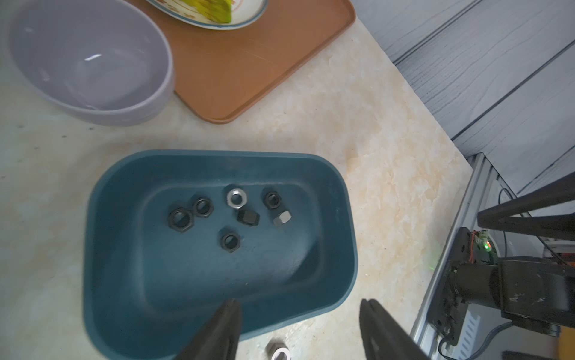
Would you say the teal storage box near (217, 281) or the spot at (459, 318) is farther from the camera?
The spot at (459, 318)
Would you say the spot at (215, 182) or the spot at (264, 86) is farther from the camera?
The spot at (264, 86)
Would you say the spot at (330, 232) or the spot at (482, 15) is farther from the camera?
The spot at (482, 15)
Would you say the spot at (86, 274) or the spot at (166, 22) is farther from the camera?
The spot at (166, 22)
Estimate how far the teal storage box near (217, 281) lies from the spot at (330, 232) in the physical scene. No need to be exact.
15 cm
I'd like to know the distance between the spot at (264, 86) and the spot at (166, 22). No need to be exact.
14 cm
